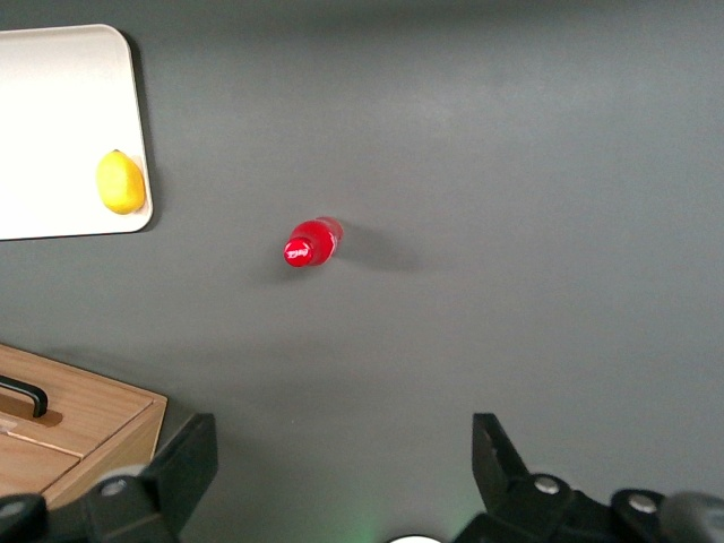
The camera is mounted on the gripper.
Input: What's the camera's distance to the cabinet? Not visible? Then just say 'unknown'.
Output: 21.2 inches
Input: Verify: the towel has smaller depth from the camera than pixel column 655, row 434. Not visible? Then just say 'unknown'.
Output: unknown
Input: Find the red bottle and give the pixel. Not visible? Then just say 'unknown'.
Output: column 308, row 244
